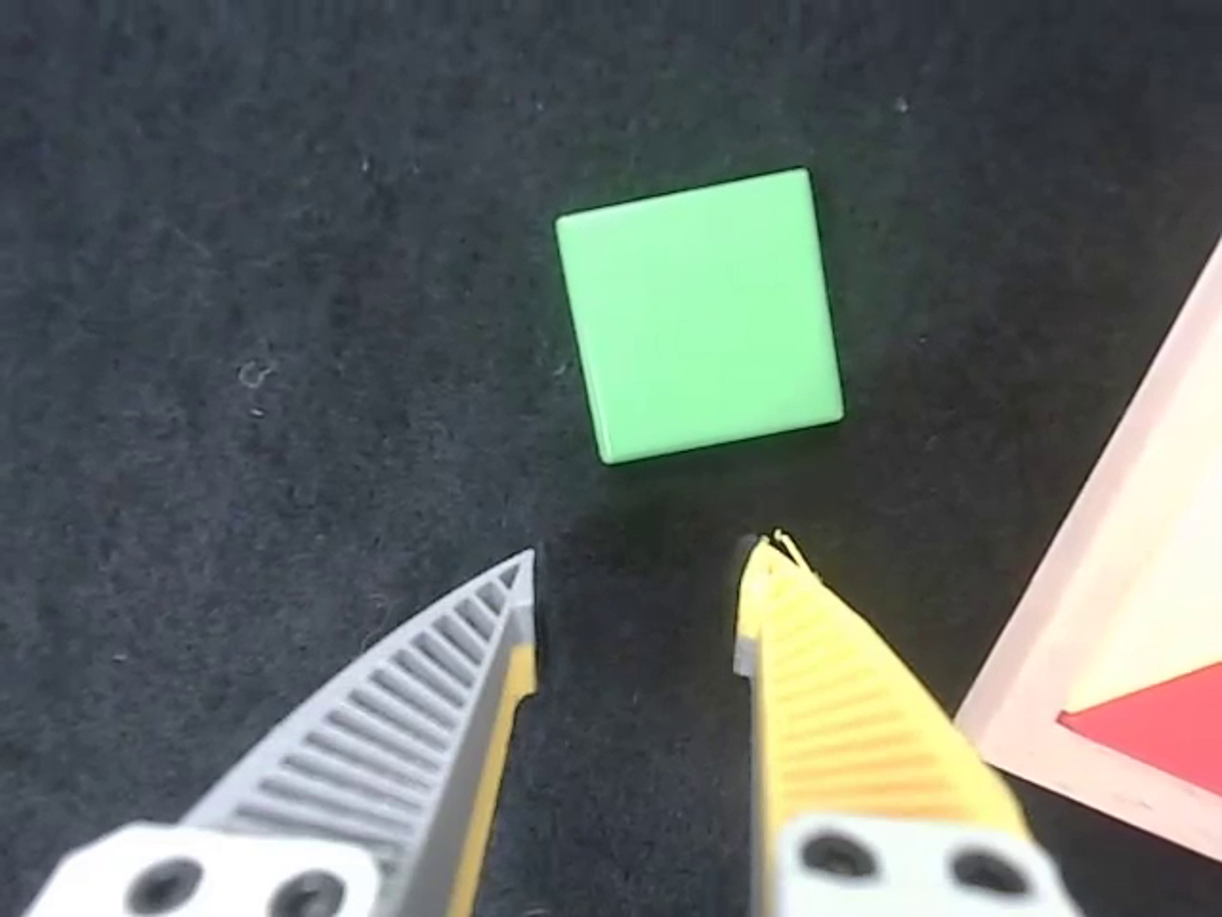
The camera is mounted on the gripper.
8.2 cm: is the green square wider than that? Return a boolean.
false
